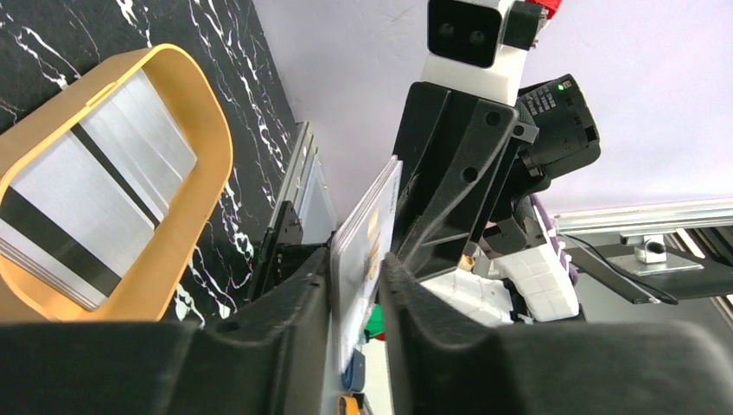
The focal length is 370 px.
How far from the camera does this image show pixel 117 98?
0.717ft

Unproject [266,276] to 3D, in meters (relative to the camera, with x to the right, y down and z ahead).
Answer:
(-0.106, 0.074, 0.425)

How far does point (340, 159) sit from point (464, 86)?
1.649 feet

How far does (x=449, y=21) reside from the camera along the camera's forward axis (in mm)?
198

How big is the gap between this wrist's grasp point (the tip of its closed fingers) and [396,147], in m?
0.086

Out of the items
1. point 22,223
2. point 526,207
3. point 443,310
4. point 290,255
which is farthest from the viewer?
point 290,255

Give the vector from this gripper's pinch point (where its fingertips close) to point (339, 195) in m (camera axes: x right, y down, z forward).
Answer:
(-0.040, -0.049, 0.624)

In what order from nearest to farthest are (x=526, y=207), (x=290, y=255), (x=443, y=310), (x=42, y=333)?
(x=42, y=333)
(x=443, y=310)
(x=526, y=207)
(x=290, y=255)

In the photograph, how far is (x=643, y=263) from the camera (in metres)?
0.753

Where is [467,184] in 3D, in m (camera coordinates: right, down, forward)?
(0.056, -0.014, 0.195)

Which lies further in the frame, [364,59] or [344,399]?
[344,399]

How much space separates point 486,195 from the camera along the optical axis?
0.210 metres

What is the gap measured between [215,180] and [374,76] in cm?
37.1

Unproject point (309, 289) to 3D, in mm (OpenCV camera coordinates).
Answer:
(-13, 21, 100)

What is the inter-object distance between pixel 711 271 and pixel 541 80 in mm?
489

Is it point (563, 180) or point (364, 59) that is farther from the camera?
point (563, 180)

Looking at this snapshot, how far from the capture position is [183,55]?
0.248 m

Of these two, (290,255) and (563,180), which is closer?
(290,255)

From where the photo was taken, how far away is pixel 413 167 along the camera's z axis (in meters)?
0.205

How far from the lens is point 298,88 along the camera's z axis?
60.0cm

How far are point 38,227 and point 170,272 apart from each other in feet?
0.230

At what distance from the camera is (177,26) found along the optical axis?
1.035ft

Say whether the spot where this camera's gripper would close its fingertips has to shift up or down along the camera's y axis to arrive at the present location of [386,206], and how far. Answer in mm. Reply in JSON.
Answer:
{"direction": "up", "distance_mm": 20}

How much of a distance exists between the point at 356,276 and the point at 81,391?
0.105 metres

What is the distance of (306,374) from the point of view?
7.9cm

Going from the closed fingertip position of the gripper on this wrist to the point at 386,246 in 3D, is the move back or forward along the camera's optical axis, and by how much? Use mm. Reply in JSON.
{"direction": "forward", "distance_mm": 21}

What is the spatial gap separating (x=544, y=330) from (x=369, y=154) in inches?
26.22
